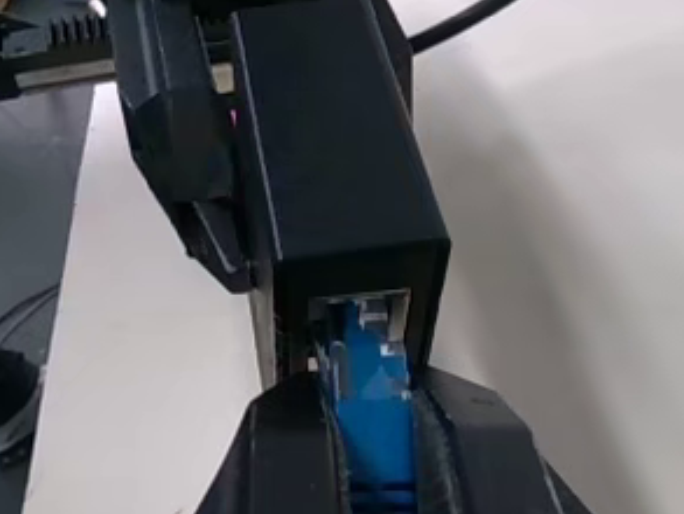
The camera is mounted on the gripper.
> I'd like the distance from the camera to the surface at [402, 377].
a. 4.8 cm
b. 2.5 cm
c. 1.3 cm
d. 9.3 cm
d
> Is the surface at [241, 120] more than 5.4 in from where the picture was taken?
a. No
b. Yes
a
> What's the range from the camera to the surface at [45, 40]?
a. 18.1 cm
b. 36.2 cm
a
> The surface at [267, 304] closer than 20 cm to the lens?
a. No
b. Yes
b
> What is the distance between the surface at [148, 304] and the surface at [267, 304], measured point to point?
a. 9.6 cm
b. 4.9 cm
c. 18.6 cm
c
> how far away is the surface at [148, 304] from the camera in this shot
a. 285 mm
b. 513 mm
a
